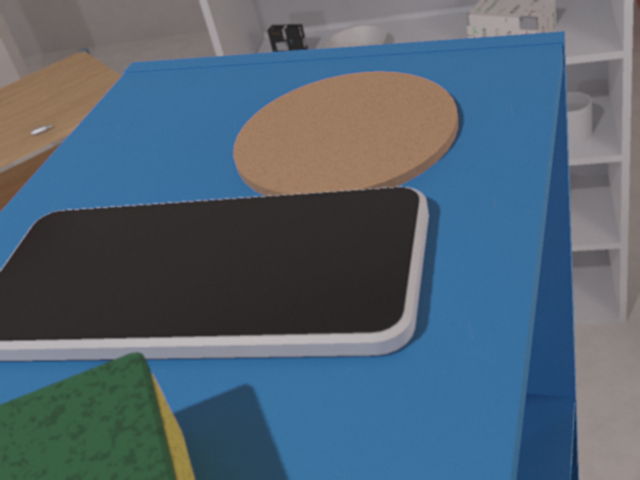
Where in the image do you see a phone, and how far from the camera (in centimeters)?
[218,278], 25.7 centimeters

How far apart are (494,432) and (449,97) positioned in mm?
159

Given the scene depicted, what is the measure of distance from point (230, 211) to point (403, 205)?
61 millimetres

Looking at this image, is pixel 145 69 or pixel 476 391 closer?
pixel 476 391

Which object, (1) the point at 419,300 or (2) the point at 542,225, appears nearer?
(1) the point at 419,300

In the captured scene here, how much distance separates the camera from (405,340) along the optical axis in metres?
0.227

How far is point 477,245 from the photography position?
0.256 metres

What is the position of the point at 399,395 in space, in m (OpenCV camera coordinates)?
(0.021, 0.041, 0.216)

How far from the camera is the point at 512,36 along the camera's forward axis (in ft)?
1.175

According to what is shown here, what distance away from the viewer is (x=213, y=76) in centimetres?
39.2

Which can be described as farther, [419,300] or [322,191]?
[322,191]

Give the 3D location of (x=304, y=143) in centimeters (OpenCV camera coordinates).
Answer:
(-0.6, -3.7, 31.8)

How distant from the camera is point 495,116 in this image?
312mm

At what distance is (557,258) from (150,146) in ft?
0.689

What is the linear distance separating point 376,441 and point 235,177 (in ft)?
0.464

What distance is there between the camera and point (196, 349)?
0.782ft

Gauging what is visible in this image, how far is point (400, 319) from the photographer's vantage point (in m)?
0.226

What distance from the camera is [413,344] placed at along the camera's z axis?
0.229m
